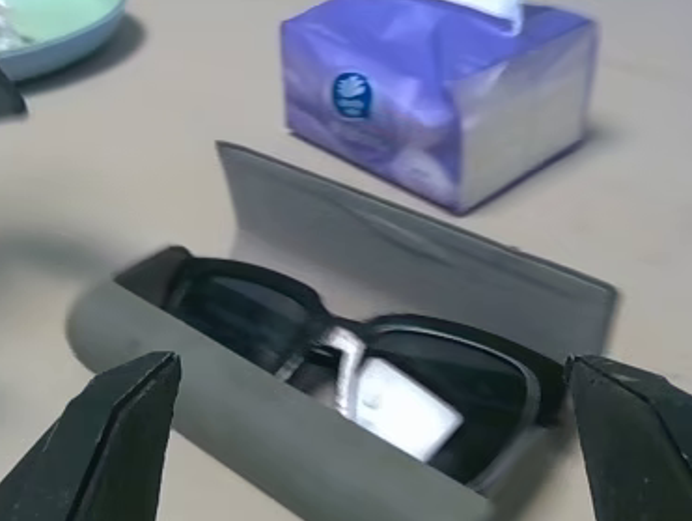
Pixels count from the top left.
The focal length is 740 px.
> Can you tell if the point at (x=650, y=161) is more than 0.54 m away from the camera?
Nope
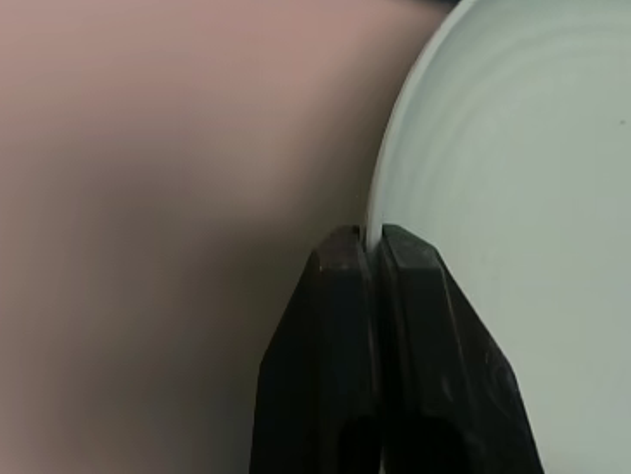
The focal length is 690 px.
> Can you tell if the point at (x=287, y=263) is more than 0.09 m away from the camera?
Yep
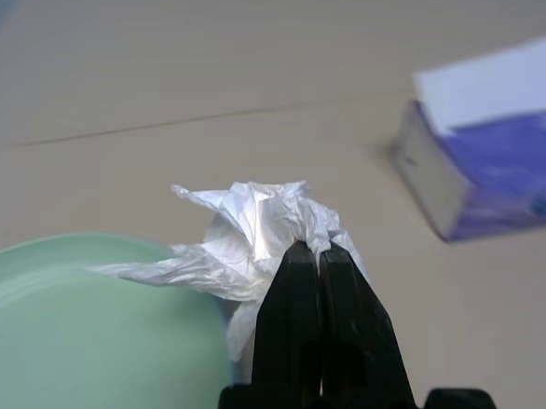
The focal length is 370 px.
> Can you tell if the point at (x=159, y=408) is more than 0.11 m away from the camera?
Yep
